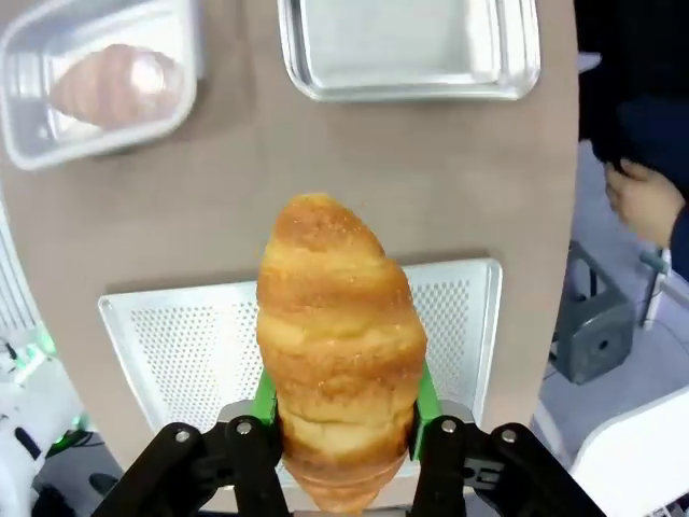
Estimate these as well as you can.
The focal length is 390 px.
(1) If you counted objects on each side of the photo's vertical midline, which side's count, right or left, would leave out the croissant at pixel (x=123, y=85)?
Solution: right
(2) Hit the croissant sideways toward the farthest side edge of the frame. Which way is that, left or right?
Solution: right
